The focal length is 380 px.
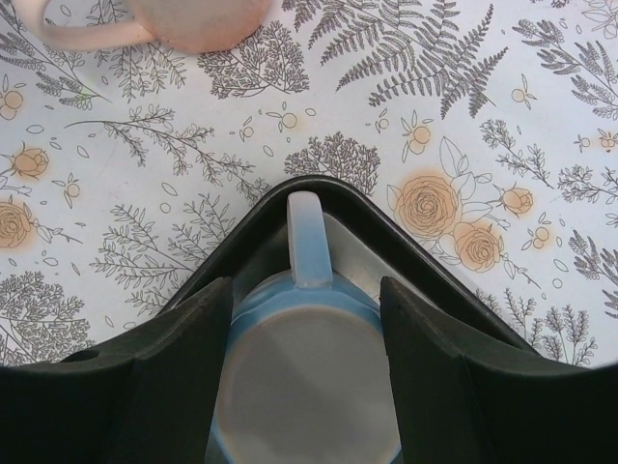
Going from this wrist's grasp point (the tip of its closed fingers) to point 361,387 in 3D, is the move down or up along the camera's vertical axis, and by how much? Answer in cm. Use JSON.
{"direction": "down", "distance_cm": 3.5}

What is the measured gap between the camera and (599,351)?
0.235 m

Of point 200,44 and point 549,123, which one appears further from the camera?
point 549,123

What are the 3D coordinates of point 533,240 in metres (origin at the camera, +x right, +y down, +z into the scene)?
(0.139, 0.002, 0.234)

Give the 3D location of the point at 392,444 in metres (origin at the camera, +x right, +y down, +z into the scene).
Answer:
(0.030, 0.076, 0.137)

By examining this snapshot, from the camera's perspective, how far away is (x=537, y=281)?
0.234 meters

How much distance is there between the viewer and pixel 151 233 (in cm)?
22.4

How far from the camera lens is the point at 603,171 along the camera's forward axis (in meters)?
0.236

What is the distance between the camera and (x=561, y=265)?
235 mm

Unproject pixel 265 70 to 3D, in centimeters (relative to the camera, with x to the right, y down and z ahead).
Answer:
(-2.7, -10.0, 22.8)

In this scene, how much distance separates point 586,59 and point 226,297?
26.4 centimetres

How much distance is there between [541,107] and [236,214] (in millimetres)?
201

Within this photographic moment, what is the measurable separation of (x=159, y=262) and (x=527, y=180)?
23.0 centimetres

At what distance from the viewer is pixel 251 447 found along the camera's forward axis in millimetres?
136

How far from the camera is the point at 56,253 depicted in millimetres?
222

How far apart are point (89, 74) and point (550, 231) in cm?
29.7

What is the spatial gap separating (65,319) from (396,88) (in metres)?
0.242

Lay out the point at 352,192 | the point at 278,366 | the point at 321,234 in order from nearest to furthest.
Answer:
the point at 278,366
the point at 321,234
the point at 352,192

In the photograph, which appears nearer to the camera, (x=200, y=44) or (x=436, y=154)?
(x=200, y=44)

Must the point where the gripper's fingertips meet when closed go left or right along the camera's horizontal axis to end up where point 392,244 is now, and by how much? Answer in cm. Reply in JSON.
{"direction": "right", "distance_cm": 4.8}

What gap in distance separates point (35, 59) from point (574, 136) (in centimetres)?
33.2

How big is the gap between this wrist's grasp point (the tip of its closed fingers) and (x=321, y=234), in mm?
23

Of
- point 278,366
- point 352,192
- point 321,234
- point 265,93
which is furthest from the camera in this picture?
point 265,93

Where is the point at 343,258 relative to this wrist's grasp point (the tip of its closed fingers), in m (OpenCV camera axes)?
(0.022, -0.006, 0.078)

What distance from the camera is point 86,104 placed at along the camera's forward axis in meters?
0.224

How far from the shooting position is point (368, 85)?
23.1cm

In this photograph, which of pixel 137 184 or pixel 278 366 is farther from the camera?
pixel 137 184
